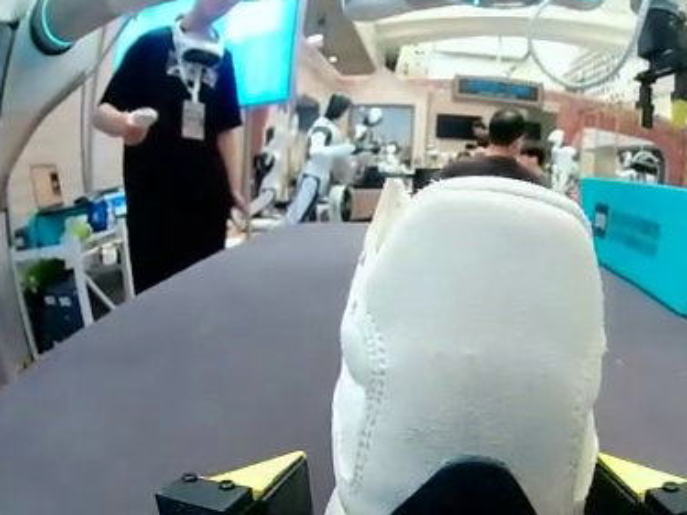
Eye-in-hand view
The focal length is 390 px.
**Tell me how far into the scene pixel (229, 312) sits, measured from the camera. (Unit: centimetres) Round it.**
37

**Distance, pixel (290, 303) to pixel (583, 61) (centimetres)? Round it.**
726

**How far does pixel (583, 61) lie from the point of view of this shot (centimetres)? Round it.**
523

